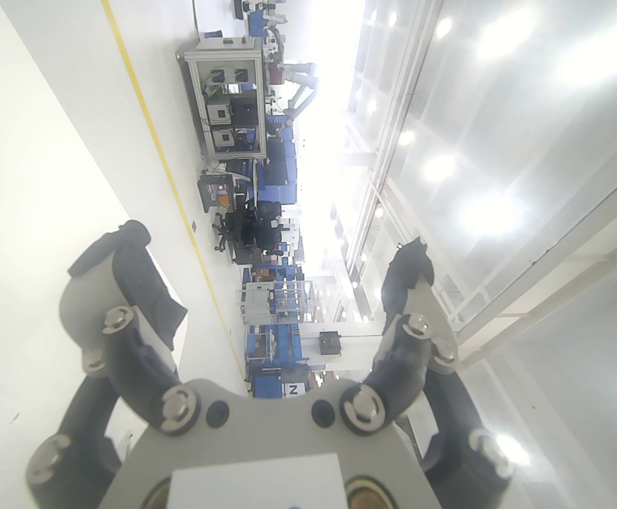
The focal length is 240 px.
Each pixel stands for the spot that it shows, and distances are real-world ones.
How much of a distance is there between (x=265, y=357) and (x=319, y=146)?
5267mm

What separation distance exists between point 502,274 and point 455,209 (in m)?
1.170

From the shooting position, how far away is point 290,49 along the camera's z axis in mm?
4893

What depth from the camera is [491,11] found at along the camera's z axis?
129.48 inches

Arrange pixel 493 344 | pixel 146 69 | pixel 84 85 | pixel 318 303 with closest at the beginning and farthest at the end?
pixel 84 85 < pixel 146 69 < pixel 493 344 < pixel 318 303

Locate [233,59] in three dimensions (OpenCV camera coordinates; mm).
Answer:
(-853, -2210, 2538)

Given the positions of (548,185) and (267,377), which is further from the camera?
(267,377)

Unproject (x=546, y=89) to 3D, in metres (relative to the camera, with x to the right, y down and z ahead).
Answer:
(2.525, -1.799, 2.898)

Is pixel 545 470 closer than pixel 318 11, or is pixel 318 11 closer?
pixel 545 470

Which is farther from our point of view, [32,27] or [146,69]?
[146,69]

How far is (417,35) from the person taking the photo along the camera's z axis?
13.670 ft

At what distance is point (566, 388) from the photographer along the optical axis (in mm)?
3579

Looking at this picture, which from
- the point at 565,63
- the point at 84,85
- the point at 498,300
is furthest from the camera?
the point at 498,300

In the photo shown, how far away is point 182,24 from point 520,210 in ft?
14.852

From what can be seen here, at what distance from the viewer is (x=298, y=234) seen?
18.431ft

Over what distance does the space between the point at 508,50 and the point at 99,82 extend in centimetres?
437.7

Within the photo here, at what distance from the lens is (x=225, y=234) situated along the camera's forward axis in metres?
3.997

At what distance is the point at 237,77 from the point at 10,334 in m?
3.327

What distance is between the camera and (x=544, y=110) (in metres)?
2.944

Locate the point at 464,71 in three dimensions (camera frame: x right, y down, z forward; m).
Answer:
(2.231, -2.694, 3.755)

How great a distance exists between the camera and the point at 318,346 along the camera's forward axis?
23.401 feet

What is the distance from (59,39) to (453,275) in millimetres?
5237

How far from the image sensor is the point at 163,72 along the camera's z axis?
6.606ft
